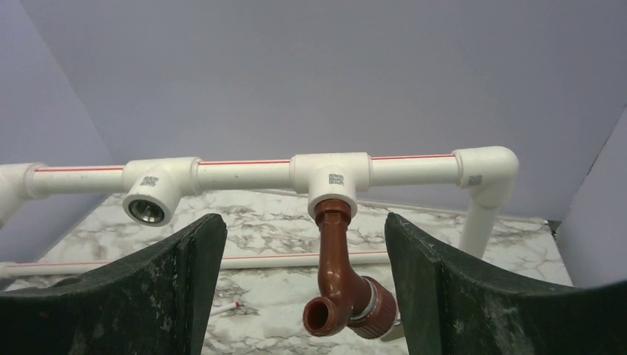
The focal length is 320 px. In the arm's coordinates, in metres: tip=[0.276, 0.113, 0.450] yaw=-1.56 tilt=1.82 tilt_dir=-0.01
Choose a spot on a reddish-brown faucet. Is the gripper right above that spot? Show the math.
Reddish-brown faucet: at (353, 305)
Where the gripper would land: (313, 291)
Offset right in the picture ~ 0.023 m
Offset up in the picture ~ 0.002 m
Picture right, in the arm's axes = (cos(yaw), sin(yaw)) = (cos(-1.56), sin(-1.56)) = (0.011, -1.000)
Picture up, in the arm's axes = (-sin(yaw), cos(yaw)) = (1.000, 0.011)
Move = offset right * picture right + offset up * picture up = 0.023 * (0.011, -1.000) + 0.002 * (1.000, 0.011) = (0.002, -0.023) m
New position = tip + move = (0.276, 0.113) + (0.002, -0.023) = (0.278, 0.090) m
Distance to move = sqrt(0.002**2 + (-0.023)**2) = 0.023 m
Lined up (within 0.02 m)? 0.023 >= 0.02, so no
